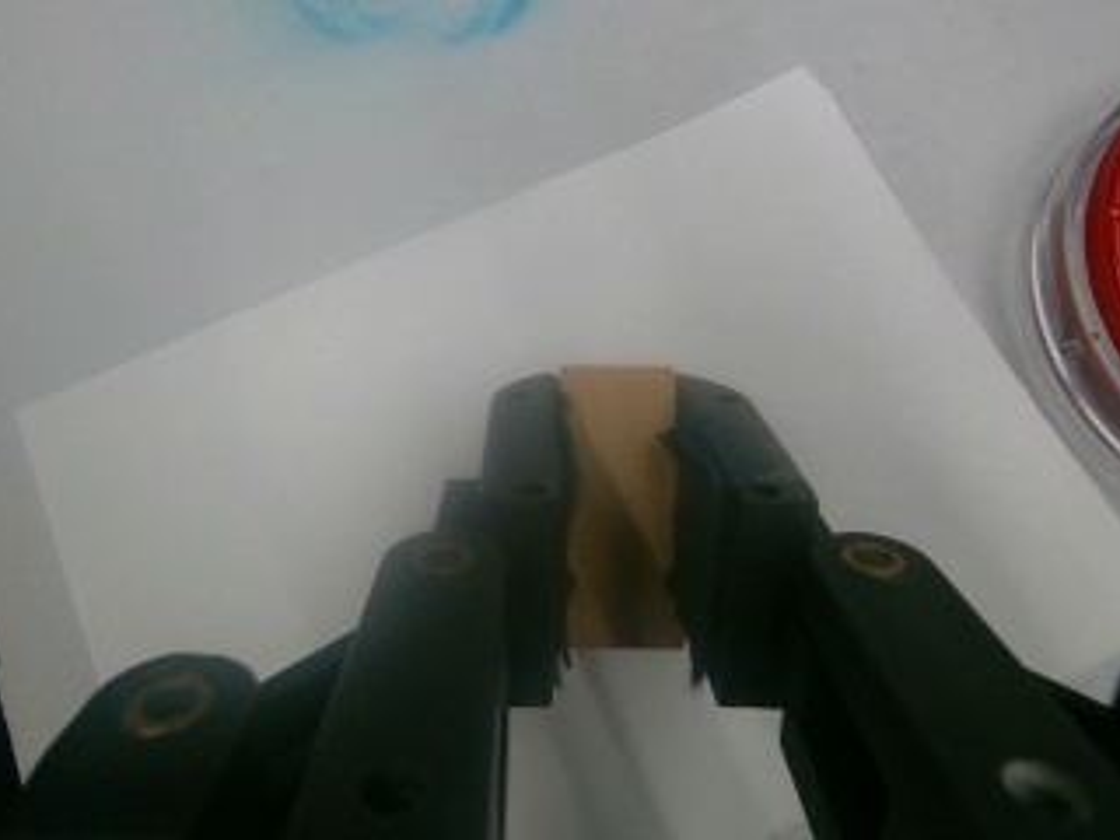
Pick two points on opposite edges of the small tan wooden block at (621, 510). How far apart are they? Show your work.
Actual size ≈ 3.5 cm
Edges: (619, 368), (623, 645)
Apparent size = √((623 - 619)² + (645 - 368)²) = 277 px
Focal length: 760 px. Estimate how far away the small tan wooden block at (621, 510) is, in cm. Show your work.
Depth = focal length × actual size / apparent size = 760 × 3.5 / 277 = 9.6 cm
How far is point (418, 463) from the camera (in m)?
0.119
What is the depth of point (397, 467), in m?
0.119
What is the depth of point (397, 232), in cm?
12.9
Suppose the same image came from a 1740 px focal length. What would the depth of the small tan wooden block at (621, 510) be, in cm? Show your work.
Depth = focal length × actual size / apparent size = 1740 × 3.5 / 277 = 22.0 cm
